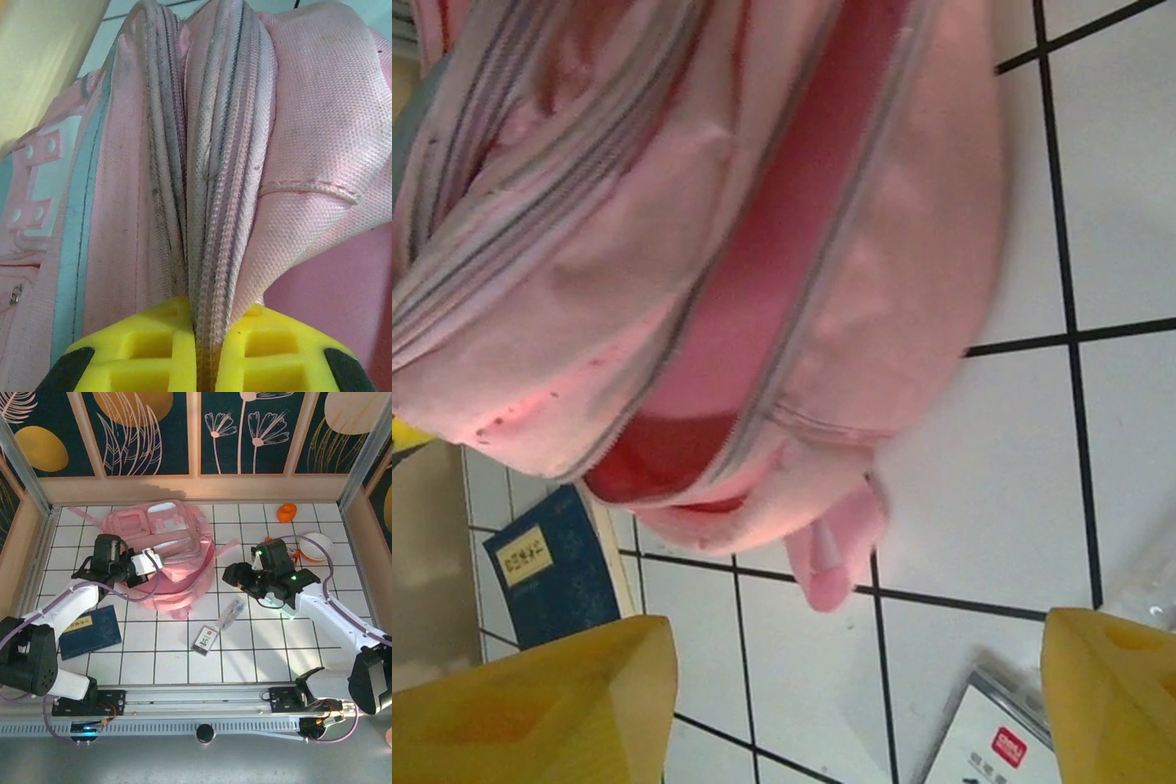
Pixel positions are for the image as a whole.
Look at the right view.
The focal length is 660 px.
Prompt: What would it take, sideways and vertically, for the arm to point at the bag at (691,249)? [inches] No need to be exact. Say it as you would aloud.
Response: two inches to the left, one inch up

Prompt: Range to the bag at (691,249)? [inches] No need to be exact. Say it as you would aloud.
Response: seven inches

